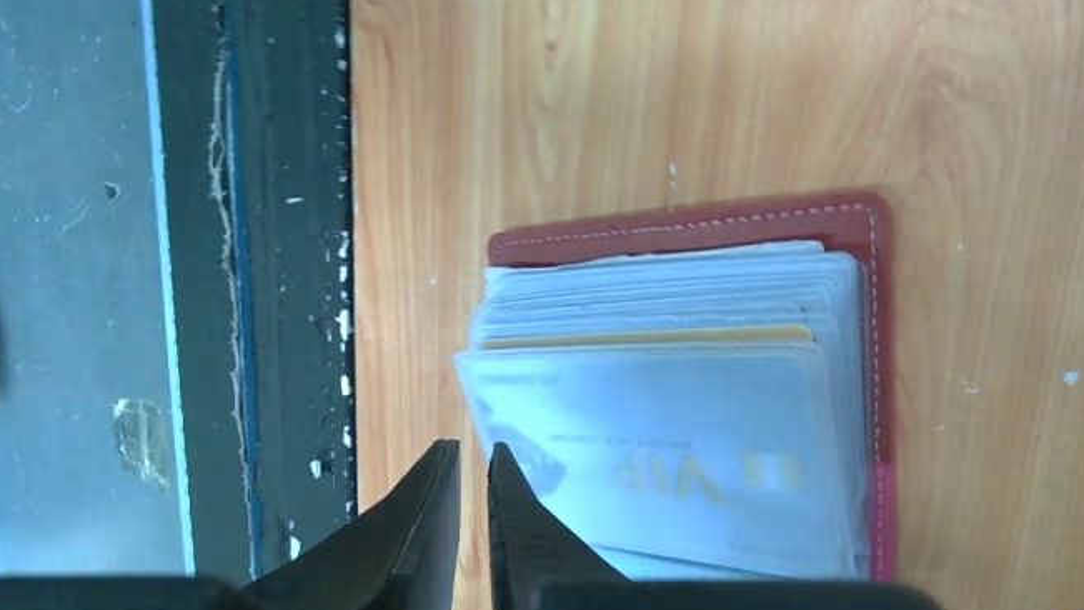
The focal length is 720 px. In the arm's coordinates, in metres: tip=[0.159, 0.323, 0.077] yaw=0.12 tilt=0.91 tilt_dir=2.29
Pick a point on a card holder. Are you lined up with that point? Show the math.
Card holder: at (840, 219)
Where the gripper would land, going straight down: (559, 425)
Offset right in the picture: about 0.057 m
Offset up in the picture: about 0.048 m
Picture right, in the arm's axes = (cos(yaw), sin(yaw)) = (cos(0.12), sin(0.12)) = (0.993, 0.120)
Picture up, in the arm's axes = (-sin(yaw), cos(yaw)) = (-0.120, 0.993)
Move = offset right * picture right + offset up * picture up = 0.057 * (0.993, 0.120) + 0.048 * (-0.120, 0.993) = (0.051, 0.055) m
New position = tip + move = (0.159, 0.323) + (0.051, 0.055) = (0.210, 0.378) m
Length of the move = sqrt(0.051^2 + 0.055^2) = 0.075 m
Lined up (within 0.02 m)? 0.075 >= 0.02, so no
